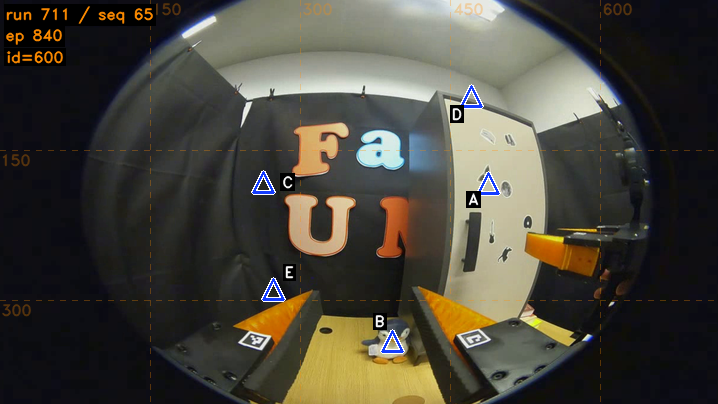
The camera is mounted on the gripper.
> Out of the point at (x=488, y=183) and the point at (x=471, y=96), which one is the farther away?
The point at (x=471, y=96).
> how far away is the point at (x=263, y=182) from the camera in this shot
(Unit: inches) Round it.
35 inches.
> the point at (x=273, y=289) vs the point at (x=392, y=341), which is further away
The point at (x=273, y=289).
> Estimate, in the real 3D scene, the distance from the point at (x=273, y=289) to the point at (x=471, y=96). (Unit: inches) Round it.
89 inches.
